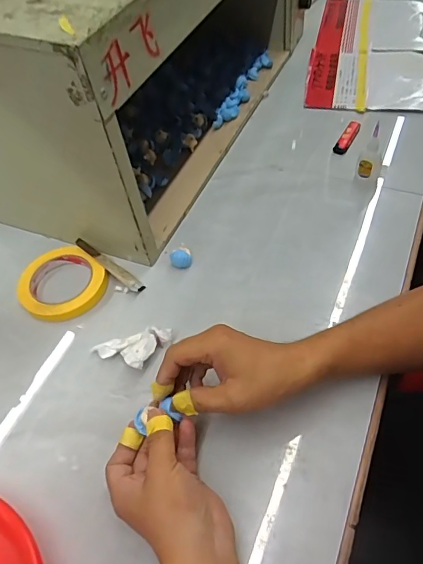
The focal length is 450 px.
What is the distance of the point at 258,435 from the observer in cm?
44.0

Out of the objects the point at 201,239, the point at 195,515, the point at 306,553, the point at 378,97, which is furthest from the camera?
the point at 378,97

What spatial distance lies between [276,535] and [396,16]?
0.976 metres

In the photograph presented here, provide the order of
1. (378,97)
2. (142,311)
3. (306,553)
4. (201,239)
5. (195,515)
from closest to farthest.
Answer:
(195,515) < (306,553) < (142,311) < (201,239) < (378,97)

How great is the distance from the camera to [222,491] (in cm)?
41.5

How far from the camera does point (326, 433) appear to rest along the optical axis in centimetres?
43.4

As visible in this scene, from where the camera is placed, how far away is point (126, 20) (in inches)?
16.91

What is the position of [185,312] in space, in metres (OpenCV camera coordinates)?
(-0.031, 0.038, 0.548)

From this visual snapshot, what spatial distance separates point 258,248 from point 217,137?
0.745 feet

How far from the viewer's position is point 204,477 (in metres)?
0.421

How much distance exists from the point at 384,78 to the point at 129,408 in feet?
2.309

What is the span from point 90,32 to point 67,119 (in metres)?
0.090

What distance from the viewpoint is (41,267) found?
60.1 centimetres

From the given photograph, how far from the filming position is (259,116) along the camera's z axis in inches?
30.37

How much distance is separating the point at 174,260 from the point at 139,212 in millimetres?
85

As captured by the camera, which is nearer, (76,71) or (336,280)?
(76,71)

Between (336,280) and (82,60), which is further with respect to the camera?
(336,280)

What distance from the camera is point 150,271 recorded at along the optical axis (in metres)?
0.590

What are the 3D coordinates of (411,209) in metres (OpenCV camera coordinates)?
(0.276, -0.099, 0.598)

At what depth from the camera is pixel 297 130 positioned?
29.67 inches

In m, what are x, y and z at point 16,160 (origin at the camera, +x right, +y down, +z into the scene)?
(-0.231, -0.144, 0.560)

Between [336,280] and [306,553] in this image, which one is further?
[336,280]

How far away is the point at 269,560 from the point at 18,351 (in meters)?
0.363
